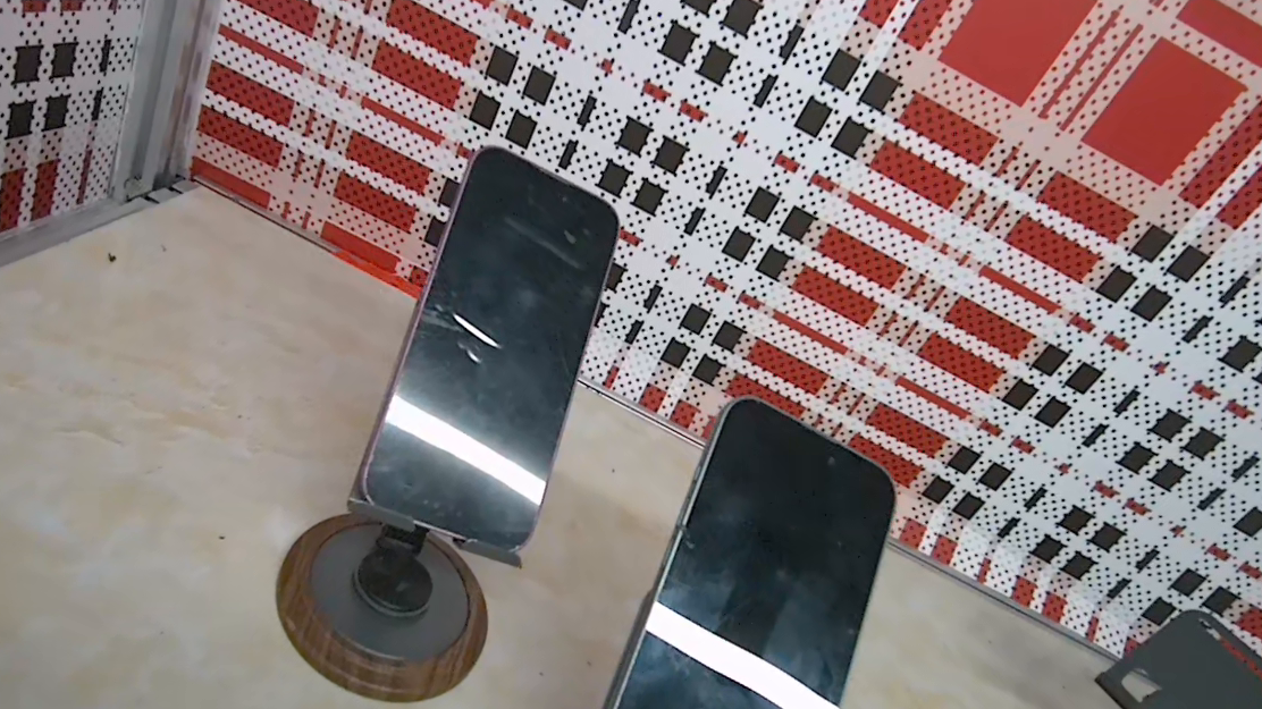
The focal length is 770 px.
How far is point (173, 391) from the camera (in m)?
0.39
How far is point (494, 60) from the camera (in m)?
0.57
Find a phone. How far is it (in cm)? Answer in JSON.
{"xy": [728, 692], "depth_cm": 24.9}
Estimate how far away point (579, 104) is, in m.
0.57
